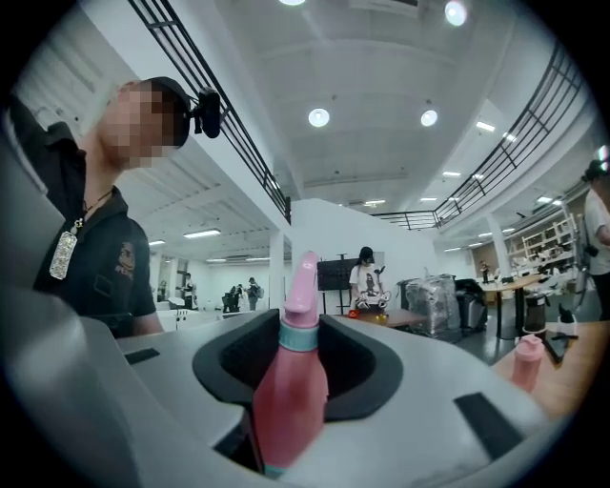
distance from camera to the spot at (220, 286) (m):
5.64
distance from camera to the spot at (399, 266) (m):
3.03
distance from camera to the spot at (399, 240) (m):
3.15
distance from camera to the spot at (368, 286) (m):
1.84
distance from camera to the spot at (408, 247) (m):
3.08
